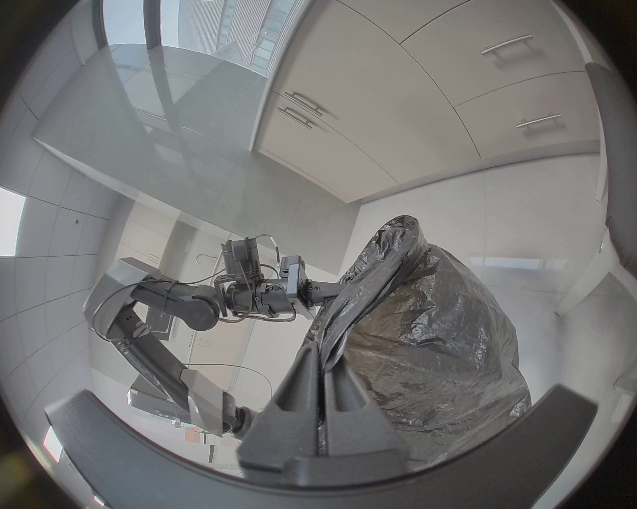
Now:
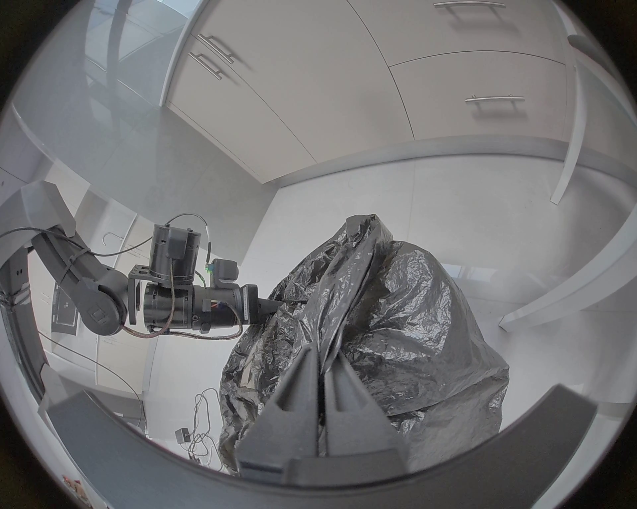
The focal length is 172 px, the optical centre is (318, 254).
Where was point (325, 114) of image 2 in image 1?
[404, 147]
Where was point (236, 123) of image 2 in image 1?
[324, 158]
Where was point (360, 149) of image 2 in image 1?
[435, 169]
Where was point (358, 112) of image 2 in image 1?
[432, 142]
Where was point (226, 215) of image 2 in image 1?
[322, 233]
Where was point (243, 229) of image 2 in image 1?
[336, 243]
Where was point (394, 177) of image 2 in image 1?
[467, 189]
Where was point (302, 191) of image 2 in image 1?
[385, 205]
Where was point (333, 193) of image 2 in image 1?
[416, 207]
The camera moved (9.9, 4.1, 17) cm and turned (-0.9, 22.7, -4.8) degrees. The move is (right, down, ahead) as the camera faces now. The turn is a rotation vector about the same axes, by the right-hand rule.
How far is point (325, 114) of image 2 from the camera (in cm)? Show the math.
Match in image 1: (404, 147)
Lens distortion: too large to triangulate
Depth by eye ≈ 42.9 cm
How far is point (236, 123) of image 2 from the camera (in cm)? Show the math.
Match in image 1: (324, 158)
Lens distortion: too large to triangulate
Depth by eye ≈ 53.9 cm
